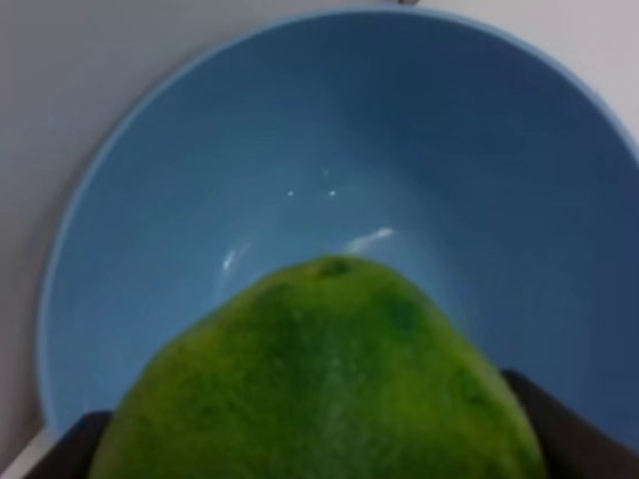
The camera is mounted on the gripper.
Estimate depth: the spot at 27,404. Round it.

Approximately 13 in.

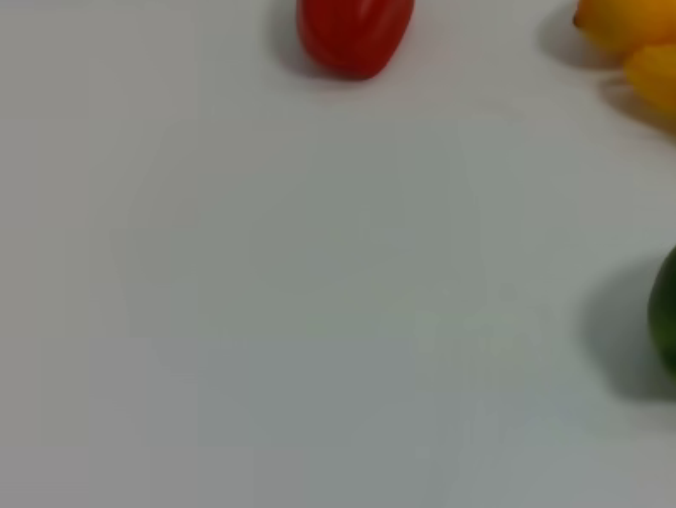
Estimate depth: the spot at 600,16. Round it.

Approximately 21 in.

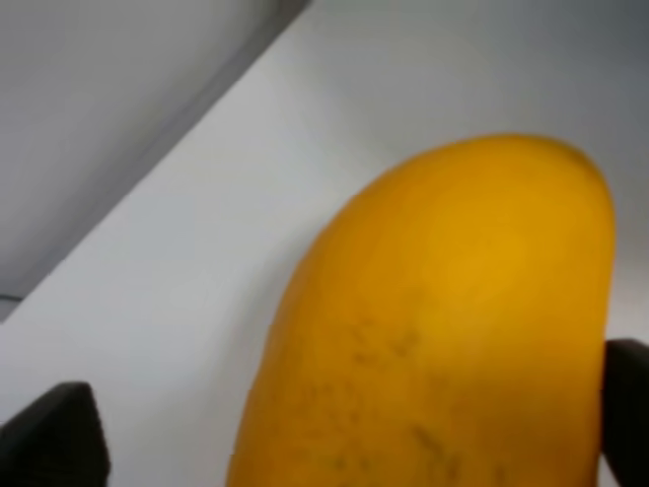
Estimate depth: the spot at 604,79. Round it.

Approximately 6 in.

